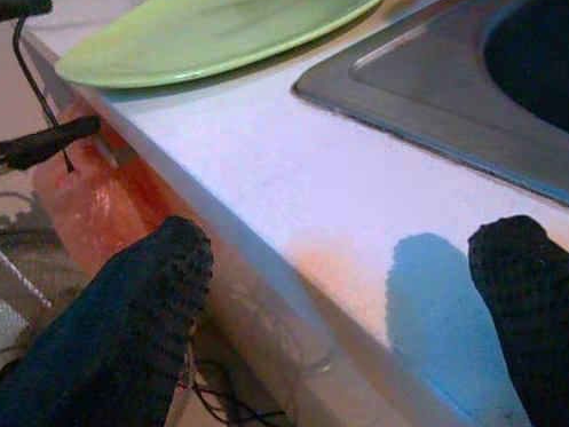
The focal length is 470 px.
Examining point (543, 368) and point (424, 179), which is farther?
point (424, 179)

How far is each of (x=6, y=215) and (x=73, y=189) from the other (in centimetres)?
37.0

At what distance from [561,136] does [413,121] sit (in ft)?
0.167

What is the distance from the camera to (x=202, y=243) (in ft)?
0.321

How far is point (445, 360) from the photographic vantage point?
106 millimetres

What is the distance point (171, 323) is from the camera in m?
0.080

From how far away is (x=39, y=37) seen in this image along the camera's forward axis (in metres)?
0.505

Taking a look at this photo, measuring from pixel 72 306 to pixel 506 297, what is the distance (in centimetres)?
7.5

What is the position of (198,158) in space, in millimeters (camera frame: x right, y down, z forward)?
(-39, -25, 208)

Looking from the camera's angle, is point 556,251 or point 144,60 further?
point 144,60

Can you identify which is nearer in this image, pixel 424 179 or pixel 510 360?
pixel 510 360

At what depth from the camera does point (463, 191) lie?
0.466ft

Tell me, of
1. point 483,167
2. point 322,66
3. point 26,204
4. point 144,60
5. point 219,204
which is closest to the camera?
point 483,167

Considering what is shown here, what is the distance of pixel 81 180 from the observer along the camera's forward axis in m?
0.484

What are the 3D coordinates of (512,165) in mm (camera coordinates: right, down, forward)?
(72, -15, 141)

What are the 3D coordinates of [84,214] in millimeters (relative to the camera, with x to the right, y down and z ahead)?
(-207, 1, 483)

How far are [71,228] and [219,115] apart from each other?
1.083 feet

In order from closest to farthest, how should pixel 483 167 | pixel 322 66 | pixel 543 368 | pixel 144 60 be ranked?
pixel 543 368
pixel 483 167
pixel 322 66
pixel 144 60

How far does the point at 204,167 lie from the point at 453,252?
0.115m

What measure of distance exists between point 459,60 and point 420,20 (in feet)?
0.163

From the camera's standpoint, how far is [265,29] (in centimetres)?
28.6

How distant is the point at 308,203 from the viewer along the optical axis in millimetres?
162

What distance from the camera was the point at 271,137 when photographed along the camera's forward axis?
20.2cm
